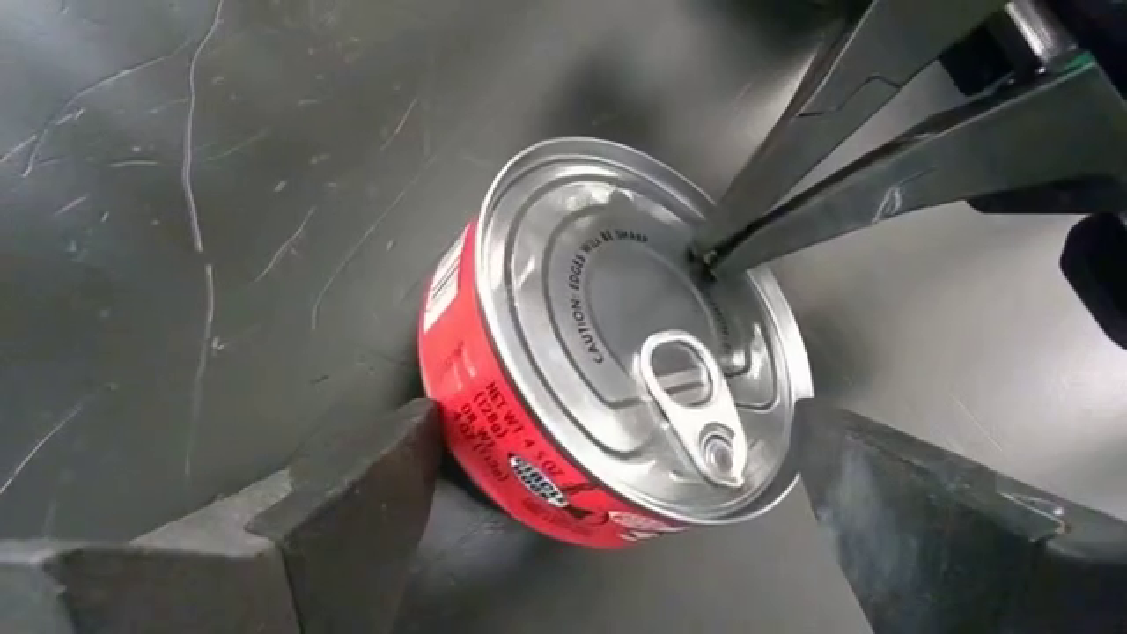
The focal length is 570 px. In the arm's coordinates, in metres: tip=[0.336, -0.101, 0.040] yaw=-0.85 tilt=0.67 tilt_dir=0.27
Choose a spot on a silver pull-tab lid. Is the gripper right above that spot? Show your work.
Silver pull-tab lid: at (615, 353)
Where the gripper would land: (621, 421)
Gap right in the picture ~ 0.000 m
Gap up in the picture ~ 0.013 m
Picture right, in the arm's axes = (cos(yaw), sin(yaw)) = (cos(-0.85), sin(-0.85)) = (0.660, -0.751)
Picture up, in the arm's axes = (-sin(yaw), cos(yaw)) = (0.751, 0.660)
Move = gap right * picture right + gap up * picture up = 0.000 * (0.660, -0.751) + 0.013 * (0.751, 0.660) = (0.010, 0.009) m
New position = tip + move = (0.336, -0.101) + (0.010, 0.009) = (0.346, -0.092) m
Length of the move = sqrt(0.010**2 + 0.009**2) = 0.013 m
Lined up (within 0.02 m)? 0.013 < 0.02, so yes
